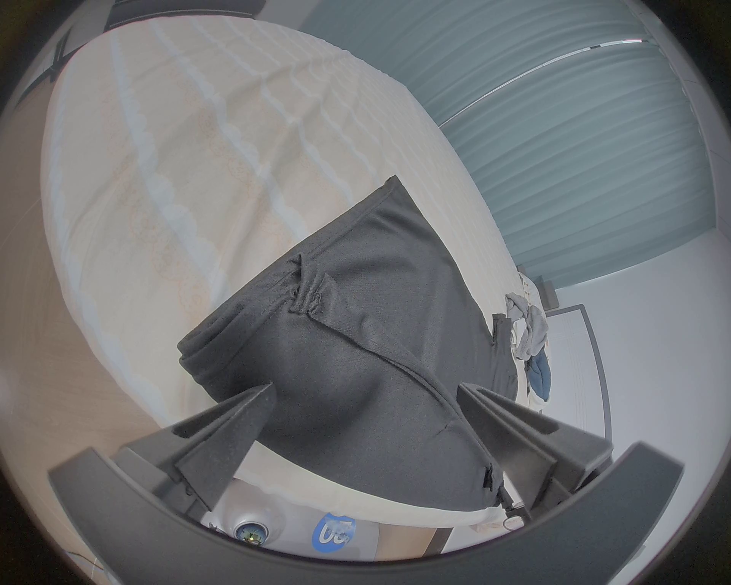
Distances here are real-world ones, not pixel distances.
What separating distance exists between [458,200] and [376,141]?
350 mm

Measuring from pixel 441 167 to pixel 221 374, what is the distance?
26.23 inches

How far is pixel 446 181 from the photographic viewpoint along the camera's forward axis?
47.9 cm

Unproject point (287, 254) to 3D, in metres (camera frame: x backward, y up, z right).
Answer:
(-0.130, 0.026, -0.053)

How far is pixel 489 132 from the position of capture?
0.99m

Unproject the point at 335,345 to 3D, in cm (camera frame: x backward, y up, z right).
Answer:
(-13.1, -3.6, -1.9)

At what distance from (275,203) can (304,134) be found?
0.11 metres

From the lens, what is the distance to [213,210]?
0.335 feet

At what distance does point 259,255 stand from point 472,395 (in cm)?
14.4

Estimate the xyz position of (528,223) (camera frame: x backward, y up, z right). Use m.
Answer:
(-1.233, 0.551, 1.304)

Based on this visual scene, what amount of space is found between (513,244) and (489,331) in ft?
4.97

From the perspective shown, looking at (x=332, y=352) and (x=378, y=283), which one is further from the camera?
(x=378, y=283)

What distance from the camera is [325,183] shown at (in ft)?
0.57

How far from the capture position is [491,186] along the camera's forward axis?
3.962 feet

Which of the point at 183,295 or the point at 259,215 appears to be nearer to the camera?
the point at 183,295

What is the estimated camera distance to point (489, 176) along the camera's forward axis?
3.854 feet

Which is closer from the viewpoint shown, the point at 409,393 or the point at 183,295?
the point at 183,295

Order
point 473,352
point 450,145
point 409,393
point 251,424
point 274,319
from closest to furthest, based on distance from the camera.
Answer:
point 251,424 → point 274,319 → point 409,393 → point 473,352 → point 450,145

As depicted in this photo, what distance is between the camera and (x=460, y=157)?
3.891 ft

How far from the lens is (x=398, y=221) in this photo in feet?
0.75

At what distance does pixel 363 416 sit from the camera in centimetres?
12.9

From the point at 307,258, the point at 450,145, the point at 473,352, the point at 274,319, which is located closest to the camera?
the point at 274,319

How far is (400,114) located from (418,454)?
28.74 inches
